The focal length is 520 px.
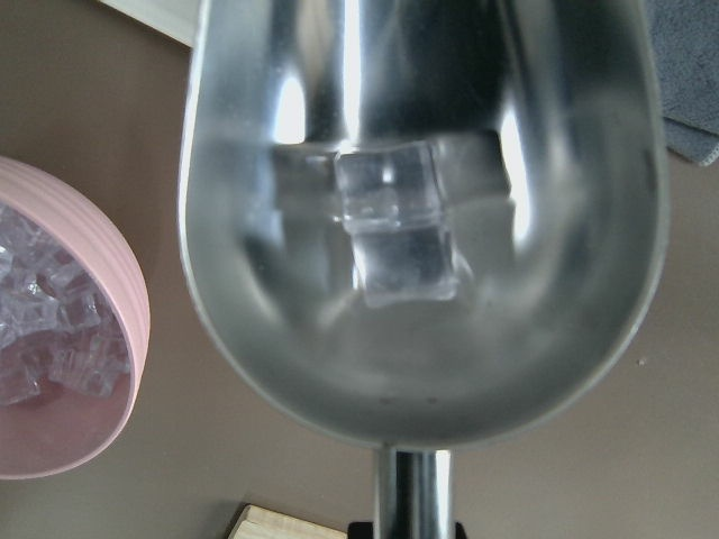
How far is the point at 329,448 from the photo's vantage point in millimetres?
427

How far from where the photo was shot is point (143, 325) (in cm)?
29.3

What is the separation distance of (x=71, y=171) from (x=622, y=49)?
1.023 feet

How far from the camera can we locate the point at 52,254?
282 mm

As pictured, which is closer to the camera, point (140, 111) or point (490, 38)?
point (490, 38)

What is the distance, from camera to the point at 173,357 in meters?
0.39

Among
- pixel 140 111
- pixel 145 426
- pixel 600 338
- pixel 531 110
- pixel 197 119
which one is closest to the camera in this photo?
pixel 197 119

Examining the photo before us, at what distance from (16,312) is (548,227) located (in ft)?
0.97

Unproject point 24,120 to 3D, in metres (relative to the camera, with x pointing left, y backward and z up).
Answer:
(0.201, -0.309, 0.088)

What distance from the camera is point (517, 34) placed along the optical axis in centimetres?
17.0

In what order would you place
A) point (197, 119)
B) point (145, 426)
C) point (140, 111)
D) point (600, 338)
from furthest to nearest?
point (145, 426) > point (140, 111) > point (600, 338) > point (197, 119)

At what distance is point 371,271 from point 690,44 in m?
0.23

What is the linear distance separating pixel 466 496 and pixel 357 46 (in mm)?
403

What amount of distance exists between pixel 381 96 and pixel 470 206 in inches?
1.96

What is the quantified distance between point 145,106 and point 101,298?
0.12 m

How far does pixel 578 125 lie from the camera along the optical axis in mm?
195

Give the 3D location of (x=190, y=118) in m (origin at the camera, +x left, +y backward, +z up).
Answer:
(0.053, -0.162, 0.047)

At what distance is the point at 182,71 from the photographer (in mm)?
295

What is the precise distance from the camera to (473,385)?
16.5cm

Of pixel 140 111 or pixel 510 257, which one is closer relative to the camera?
pixel 510 257

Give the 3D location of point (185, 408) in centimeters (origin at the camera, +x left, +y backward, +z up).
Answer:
(13.8, -40.9, -11.1)

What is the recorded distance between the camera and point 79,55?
292 mm

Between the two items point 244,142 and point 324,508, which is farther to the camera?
point 324,508
